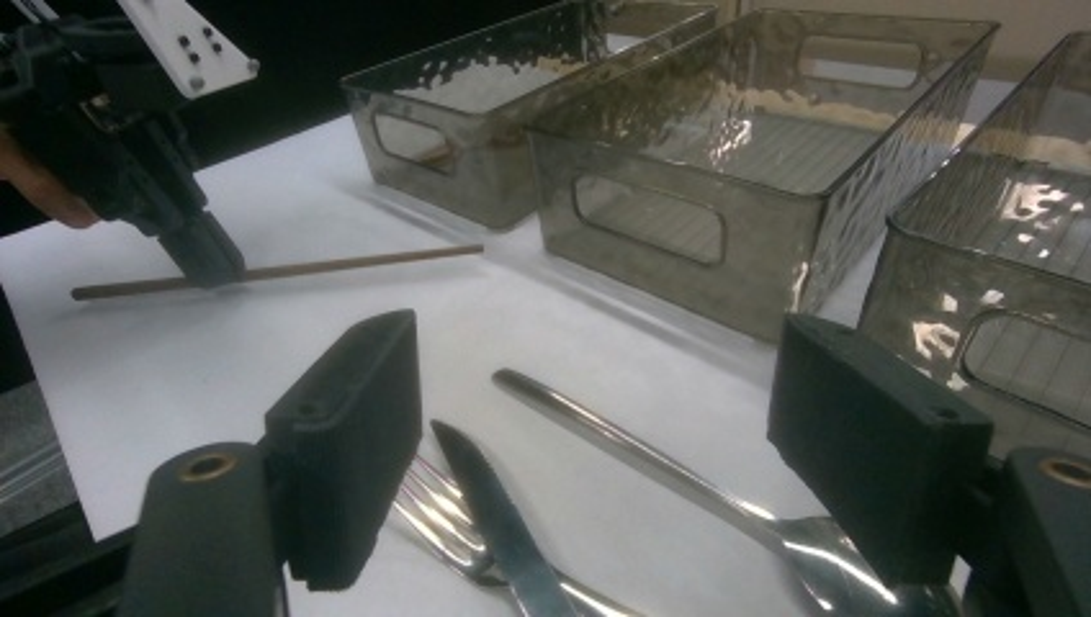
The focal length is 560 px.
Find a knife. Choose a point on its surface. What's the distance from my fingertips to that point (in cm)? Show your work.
Where the fingertips would meet: at (588, 341), depth ≈ 11.2 cm
Knife: at (497, 520), depth ≈ 18.9 cm
Ahead = object depth - fingertip depth = 18.9 - 11.2 = 7.7 cm
Right of the fingertips ≈ -2.5 cm
Down from the fingertips ≈ 6.5 cm
Total distance = √(ahead² + right² + down²) = √(7.7² + (-2.5)² + 6.5²) = 10.4 cm
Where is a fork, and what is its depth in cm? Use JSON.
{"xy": [430, 507], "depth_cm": 20.6}
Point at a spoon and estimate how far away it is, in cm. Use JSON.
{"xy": [809, 541], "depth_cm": 18.2}
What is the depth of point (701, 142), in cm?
41.9
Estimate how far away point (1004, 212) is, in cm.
30.8
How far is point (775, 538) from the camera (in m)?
0.18
